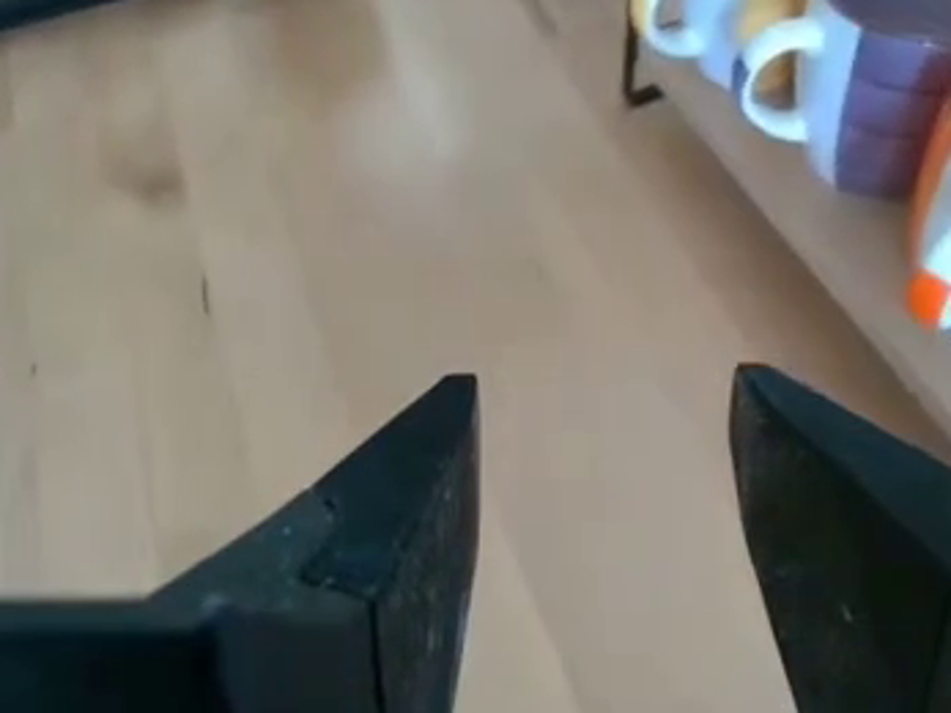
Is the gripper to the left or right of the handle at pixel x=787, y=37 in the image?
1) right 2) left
2) left
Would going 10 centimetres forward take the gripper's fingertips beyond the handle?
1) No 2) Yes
1) No
